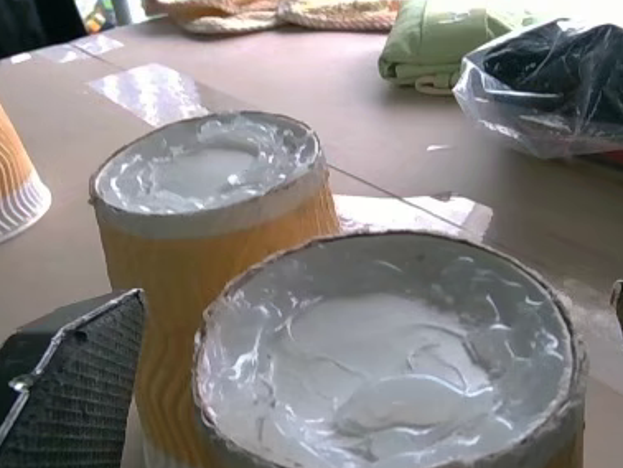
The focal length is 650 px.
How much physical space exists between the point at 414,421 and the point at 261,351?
0.99 inches

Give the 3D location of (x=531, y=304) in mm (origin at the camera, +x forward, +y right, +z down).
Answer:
(86, 29, 9)

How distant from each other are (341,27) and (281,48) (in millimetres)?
58

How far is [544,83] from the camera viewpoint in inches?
10.82

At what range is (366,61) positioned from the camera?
463 mm

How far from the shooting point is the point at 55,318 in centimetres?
8.2

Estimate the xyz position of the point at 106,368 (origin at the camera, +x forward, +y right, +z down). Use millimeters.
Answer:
(87, -27, 18)

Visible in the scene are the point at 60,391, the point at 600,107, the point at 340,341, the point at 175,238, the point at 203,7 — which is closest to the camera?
the point at 60,391

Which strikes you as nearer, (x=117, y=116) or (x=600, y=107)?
(x=600, y=107)

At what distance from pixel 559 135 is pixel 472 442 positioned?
0.214m

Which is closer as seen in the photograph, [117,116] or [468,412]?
[468,412]

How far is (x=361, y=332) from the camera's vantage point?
9.5cm

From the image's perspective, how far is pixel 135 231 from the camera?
0.140 meters

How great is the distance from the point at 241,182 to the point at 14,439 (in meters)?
0.086

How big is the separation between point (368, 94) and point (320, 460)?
1.136 feet

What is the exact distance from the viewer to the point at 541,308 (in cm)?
8.6

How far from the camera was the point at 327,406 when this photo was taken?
0.282 feet

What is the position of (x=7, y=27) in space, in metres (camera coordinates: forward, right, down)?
(0.794, -0.371, -0.253)

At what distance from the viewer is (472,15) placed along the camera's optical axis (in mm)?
386

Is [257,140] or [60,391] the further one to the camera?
[257,140]

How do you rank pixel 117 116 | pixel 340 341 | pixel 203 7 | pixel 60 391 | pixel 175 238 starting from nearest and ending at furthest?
1. pixel 60 391
2. pixel 340 341
3. pixel 175 238
4. pixel 117 116
5. pixel 203 7

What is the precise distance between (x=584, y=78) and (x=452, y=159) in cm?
7.2

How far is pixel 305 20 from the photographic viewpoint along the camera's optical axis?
1.828 feet
